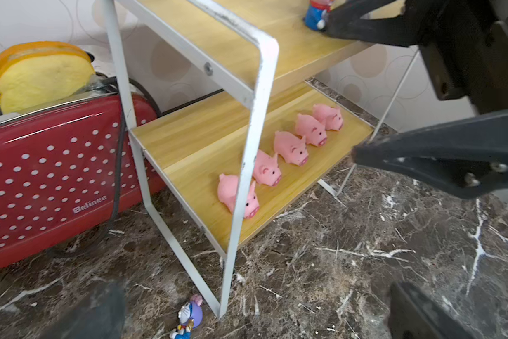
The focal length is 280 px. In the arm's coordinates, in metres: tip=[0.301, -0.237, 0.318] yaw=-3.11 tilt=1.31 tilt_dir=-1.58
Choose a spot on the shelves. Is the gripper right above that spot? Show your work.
Shelves: at (178, 23)
Spot straight below the gripper: below the image
Error right in the image ≈ -0.054 m
Error up in the image ≈ 0.150 m
Image right, in the arm's axes = (cos(yaw), sin(yaw)) = (cos(-3.11), sin(-3.11)) = (-1.000, -0.032)
Image up, in the arm's axes = (-sin(yaw), cos(yaw)) = (0.032, -1.000)
Move = error right · image right + error up · image up = -0.054 · (-1.000, -0.032) + 0.150 · (0.032, -1.000) = (0.059, -0.148) m
New position = tip + move = (0.301, -0.237) + (0.059, -0.148) = (0.360, -0.385) m
Distance to move = √(0.059² + (-0.148)²) = 0.159 m
Lined up (within 0.02 m)? 0.159 ≥ 0.02, so no
